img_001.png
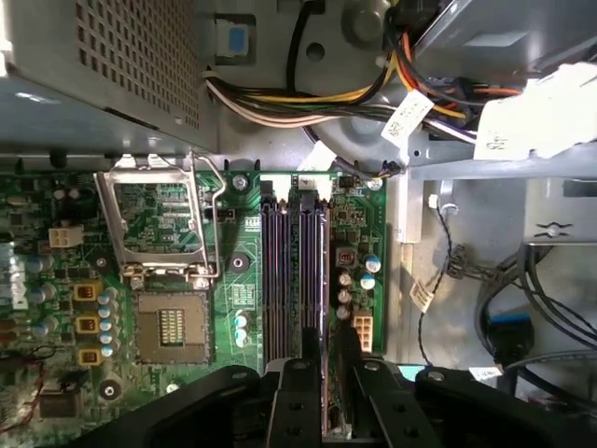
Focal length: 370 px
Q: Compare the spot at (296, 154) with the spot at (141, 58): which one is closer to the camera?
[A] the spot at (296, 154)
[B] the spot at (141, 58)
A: [B] the spot at (141, 58)
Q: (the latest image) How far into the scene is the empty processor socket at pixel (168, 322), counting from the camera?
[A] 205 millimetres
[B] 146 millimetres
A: [A] 205 millimetres
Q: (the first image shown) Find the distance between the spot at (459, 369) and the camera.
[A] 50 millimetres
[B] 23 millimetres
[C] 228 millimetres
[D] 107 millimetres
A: [C] 228 millimetres
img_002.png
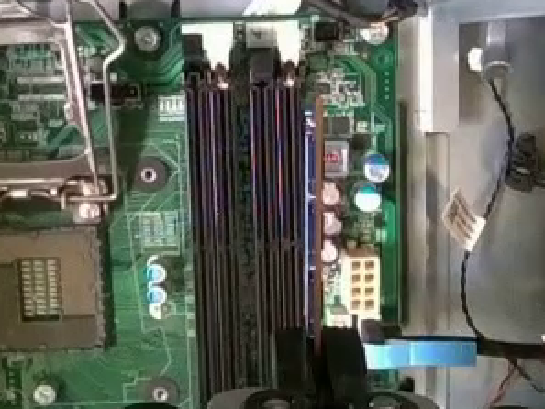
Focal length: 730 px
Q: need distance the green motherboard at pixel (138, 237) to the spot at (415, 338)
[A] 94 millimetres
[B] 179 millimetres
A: [A] 94 millimetres
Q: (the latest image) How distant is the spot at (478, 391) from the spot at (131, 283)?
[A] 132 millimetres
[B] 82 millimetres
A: [A] 132 millimetres
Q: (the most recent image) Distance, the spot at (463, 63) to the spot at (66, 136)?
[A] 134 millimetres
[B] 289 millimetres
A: [A] 134 millimetres
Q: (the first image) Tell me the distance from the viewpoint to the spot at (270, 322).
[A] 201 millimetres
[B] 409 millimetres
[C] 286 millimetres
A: [A] 201 millimetres
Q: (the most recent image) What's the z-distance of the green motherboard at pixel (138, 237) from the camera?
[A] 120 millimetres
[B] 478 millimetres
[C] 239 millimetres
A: [C] 239 millimetres
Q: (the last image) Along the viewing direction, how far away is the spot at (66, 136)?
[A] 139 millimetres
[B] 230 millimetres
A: [B] 230 millimetres
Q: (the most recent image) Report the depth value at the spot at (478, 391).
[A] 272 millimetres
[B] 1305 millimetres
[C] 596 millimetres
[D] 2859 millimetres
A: [A] 272 millimetres
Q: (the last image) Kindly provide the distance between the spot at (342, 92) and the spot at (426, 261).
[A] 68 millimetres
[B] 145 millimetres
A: [A] 68 millimetres
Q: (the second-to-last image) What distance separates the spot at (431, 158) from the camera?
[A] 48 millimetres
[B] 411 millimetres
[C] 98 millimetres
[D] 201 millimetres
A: [D] 201 millimetres
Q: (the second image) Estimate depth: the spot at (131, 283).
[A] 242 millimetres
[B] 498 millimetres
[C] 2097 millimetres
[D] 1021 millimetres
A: [A] 242 millimetres
